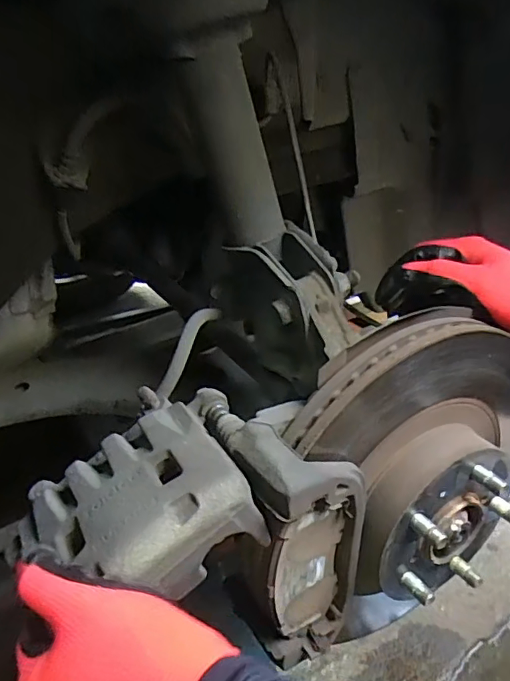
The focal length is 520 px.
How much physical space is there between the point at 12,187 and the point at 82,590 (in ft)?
1.225

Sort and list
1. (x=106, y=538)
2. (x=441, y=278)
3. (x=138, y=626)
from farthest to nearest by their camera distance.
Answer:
(x=441, y=278) > (x=106, y=538) > (x=138, y=626)

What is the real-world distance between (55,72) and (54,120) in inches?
1.50

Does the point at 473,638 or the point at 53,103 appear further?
the point at 473,638

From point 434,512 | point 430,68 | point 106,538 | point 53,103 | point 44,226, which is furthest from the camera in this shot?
point 430,68

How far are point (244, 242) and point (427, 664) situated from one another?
0.555 meters

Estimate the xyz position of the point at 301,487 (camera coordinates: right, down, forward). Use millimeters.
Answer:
(27, 84, 287)

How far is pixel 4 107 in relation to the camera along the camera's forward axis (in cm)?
44.8

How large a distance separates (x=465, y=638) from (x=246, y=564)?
1.403 feet

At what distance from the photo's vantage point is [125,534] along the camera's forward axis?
0.274m

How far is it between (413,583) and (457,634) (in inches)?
14.51

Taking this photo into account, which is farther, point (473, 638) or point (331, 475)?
point (473, 638)

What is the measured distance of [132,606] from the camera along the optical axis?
0.243 m

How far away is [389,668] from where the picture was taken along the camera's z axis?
1.935 ft

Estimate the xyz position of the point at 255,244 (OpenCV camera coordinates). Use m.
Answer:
(0.002, -0.073, 0.413)

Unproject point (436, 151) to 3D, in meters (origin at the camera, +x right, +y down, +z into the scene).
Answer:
(0.217, -0.222, 0.627)

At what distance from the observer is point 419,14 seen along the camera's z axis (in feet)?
1.788

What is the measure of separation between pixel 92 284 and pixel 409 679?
1151mm

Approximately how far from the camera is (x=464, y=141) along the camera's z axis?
60.5 centimetres

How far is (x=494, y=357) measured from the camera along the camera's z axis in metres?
0.368

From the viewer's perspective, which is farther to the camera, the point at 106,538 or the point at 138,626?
the point at 106,538

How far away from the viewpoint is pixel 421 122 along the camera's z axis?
61.4 cm

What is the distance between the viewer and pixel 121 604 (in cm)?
24.3
